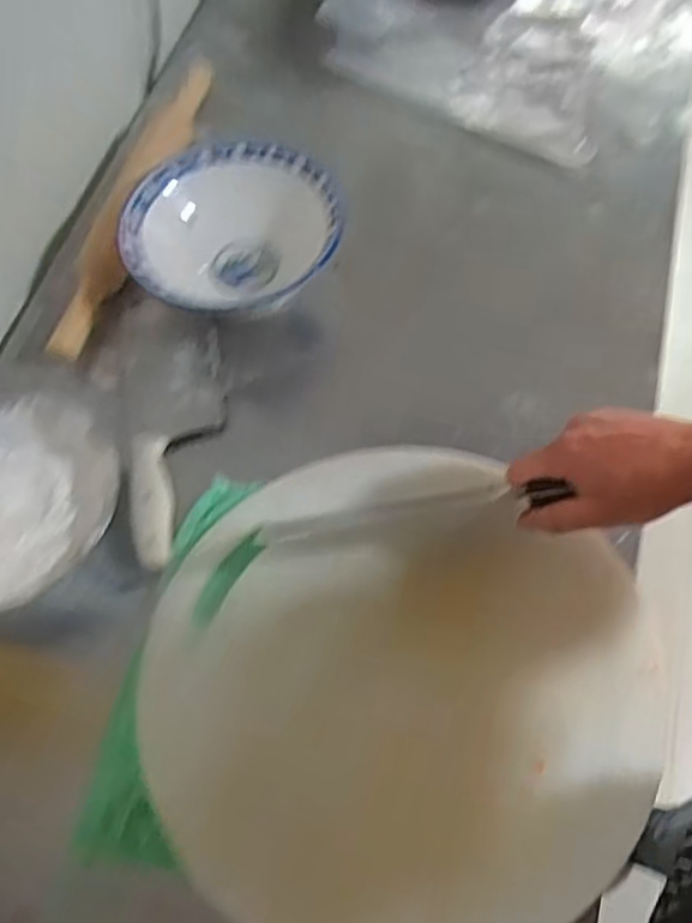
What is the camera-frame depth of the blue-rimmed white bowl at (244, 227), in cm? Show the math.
Opposite edges: (118, 227), (343, 227)
Real size parallel to the image plane ≈ 20.9 cm
Apparent size = 343 − 118 = 225 px
Focal length ≈ 740 px
Distance from the camera = focal length × real size ÷ apparent size = 740 × 20.9 ÷ 225 = 68.7 cm
